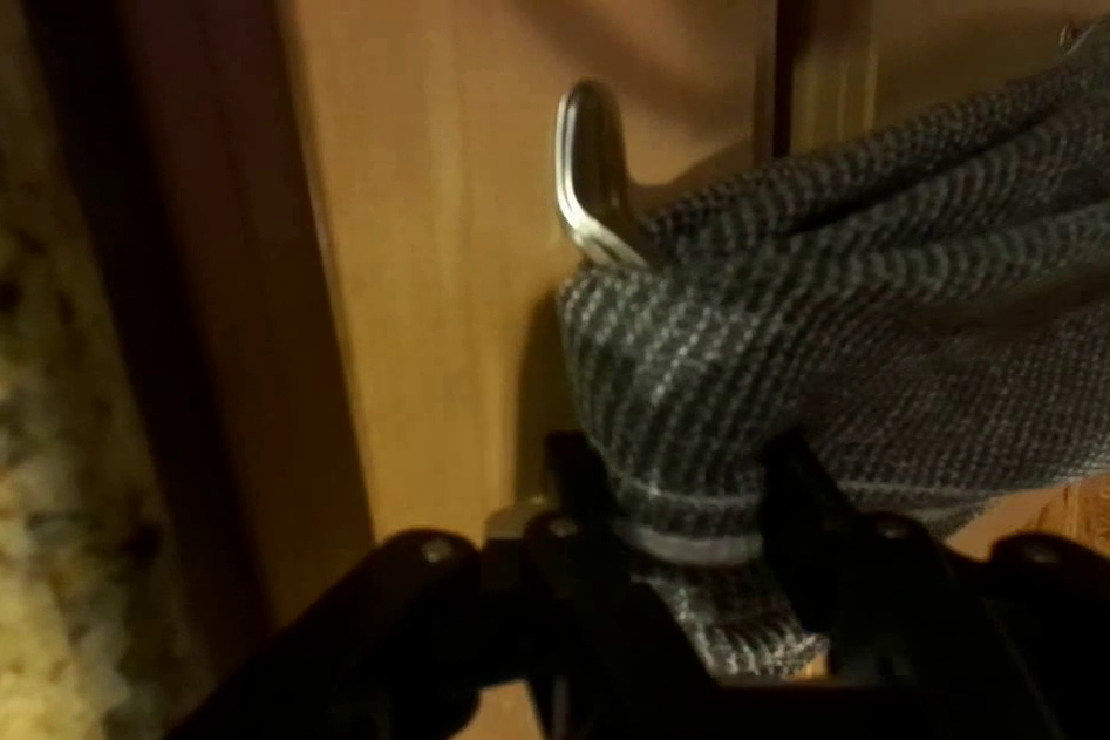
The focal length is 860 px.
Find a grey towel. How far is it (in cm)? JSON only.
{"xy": [964, 294], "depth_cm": 15.8}
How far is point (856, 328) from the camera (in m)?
0.151
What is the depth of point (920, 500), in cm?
18.0
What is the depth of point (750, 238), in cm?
16.0
